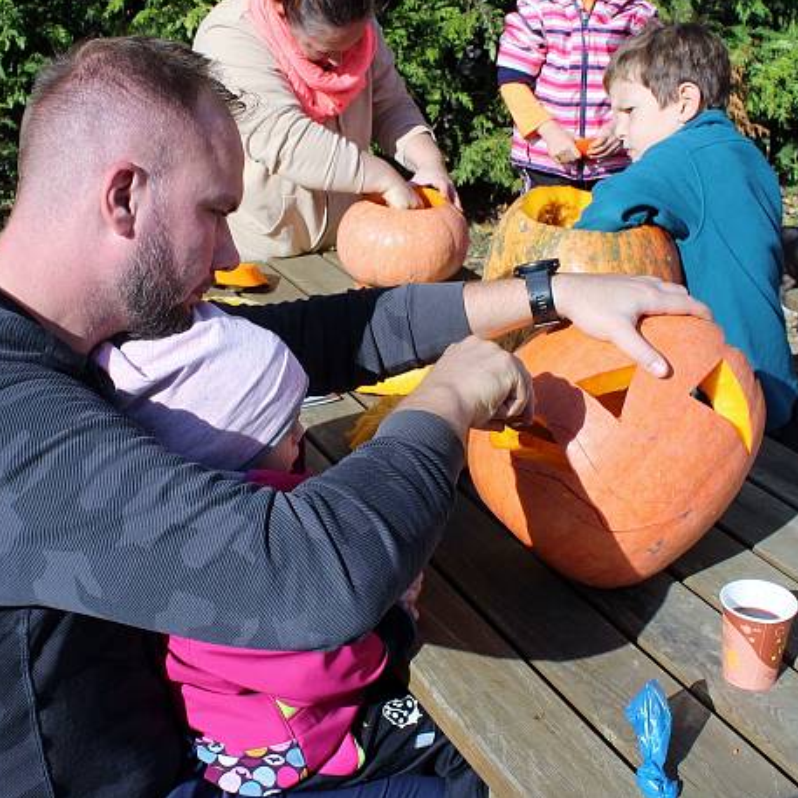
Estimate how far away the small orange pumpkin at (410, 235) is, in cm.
323.6
